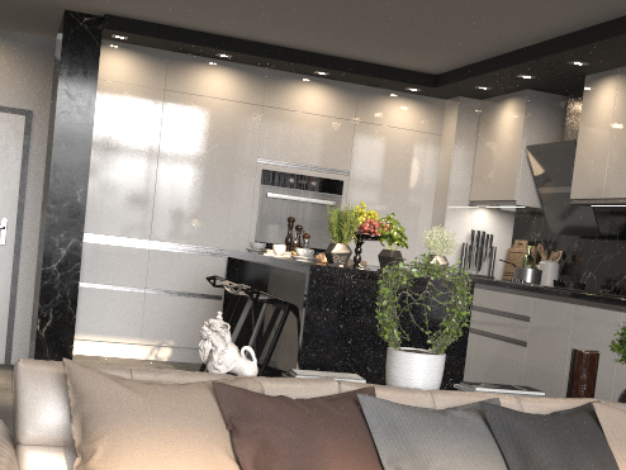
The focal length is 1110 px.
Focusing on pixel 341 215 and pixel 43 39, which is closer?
pixel 341 215

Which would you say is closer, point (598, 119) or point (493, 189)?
point (598, 119)

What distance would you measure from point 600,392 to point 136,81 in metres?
4.23

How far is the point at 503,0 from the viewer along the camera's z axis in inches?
235

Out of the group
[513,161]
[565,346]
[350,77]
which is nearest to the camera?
[565,346]

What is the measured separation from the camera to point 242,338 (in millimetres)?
7752

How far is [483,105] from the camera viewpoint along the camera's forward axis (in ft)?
28.9

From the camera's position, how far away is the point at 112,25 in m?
8.00

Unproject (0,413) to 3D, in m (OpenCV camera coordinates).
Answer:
(-1.90, 1.11, 7.00)

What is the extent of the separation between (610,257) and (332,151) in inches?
98.5

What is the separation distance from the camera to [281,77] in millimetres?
8768

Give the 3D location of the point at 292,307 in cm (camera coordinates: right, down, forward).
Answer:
(-11, 39, 594)

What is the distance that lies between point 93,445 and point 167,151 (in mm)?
5634

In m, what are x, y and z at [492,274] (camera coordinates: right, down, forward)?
(1.44, 0.31, 8.85)

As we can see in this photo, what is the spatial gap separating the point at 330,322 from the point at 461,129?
362 cm

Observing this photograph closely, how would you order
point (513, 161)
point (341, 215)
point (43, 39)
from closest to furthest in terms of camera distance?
point (341, 215), point (513, 161), point (43, 39)

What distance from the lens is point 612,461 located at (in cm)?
347

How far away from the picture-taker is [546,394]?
267 inches

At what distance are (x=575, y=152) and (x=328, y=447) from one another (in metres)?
4.61

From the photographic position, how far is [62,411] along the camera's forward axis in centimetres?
327

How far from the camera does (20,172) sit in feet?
30.6

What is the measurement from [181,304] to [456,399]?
203 inches

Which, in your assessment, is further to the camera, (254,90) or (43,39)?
(43,39)
